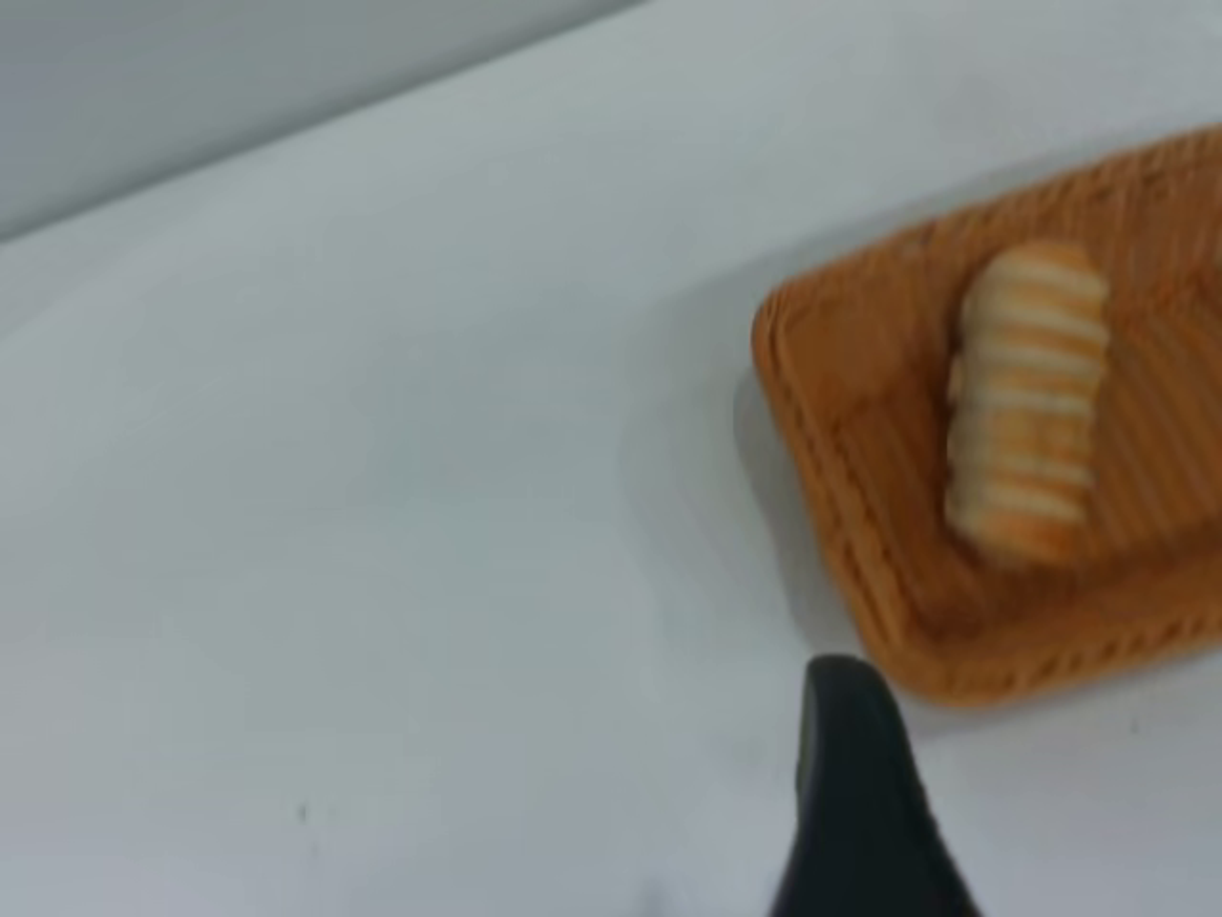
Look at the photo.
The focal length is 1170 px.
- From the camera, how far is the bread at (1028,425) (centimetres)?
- 51 centimetres
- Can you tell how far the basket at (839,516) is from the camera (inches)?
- 19 inches
